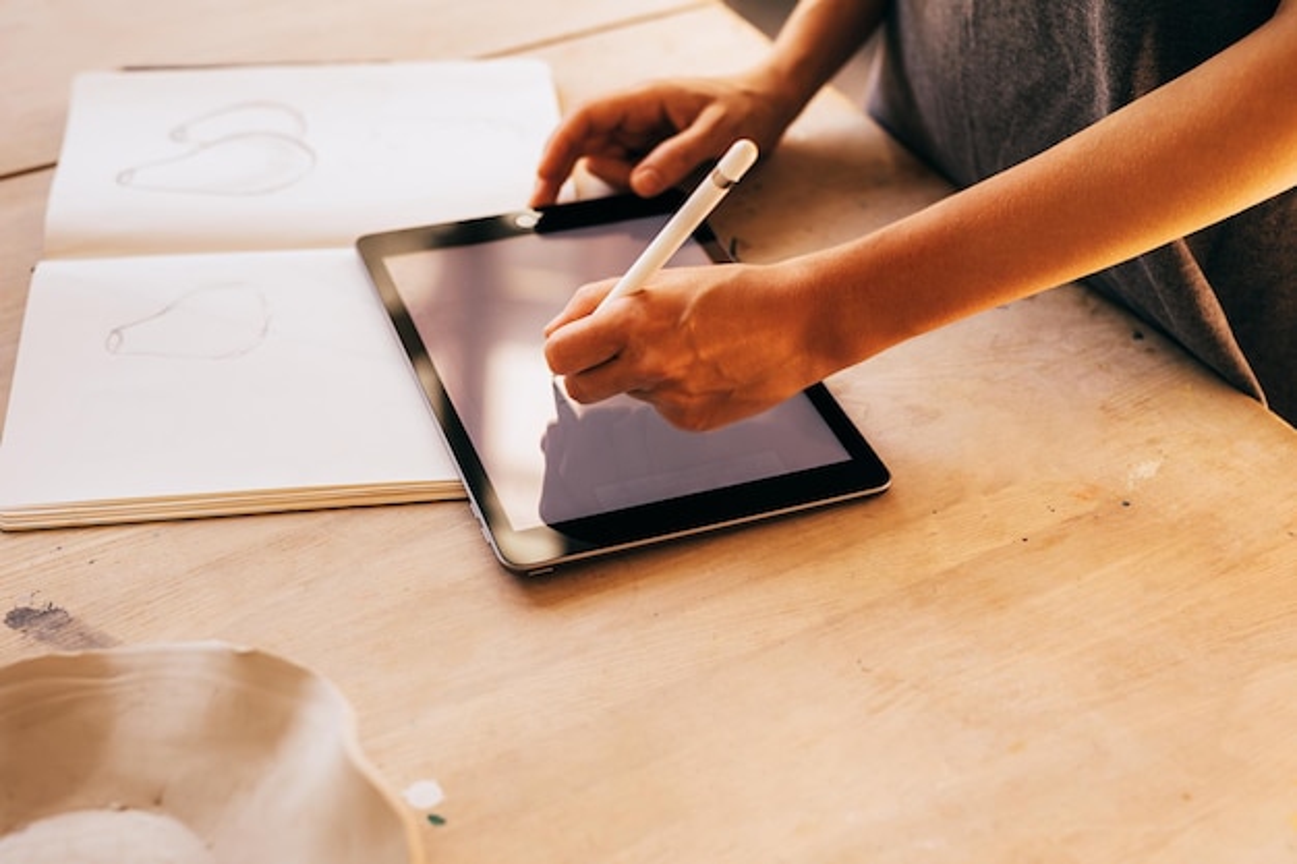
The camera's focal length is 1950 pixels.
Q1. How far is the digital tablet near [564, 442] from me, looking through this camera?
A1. 87.7cm

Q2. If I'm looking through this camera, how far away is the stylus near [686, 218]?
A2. 83.7cm

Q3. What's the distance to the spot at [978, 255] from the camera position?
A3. 86.7cm

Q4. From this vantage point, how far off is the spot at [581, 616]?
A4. 82.2cm

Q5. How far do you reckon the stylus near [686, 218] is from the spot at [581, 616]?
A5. 17.6cm

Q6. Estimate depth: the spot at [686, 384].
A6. 86.6cm

